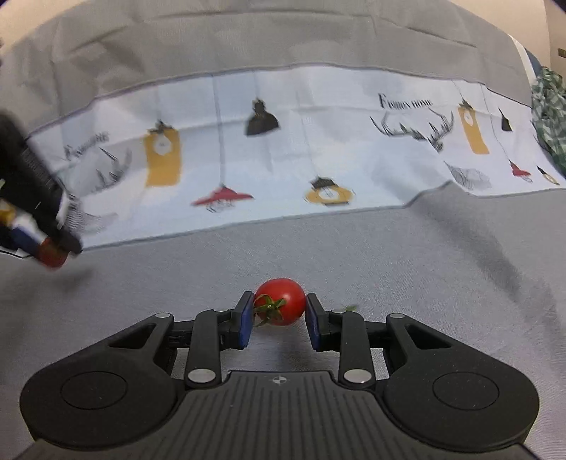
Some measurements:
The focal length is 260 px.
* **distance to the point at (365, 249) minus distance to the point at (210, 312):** 14.6 centimeters.
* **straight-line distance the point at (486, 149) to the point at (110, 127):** 72.2 centimeters.
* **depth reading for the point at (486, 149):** 41.0 centimeters.
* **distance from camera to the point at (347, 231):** 26.6 centimeters.
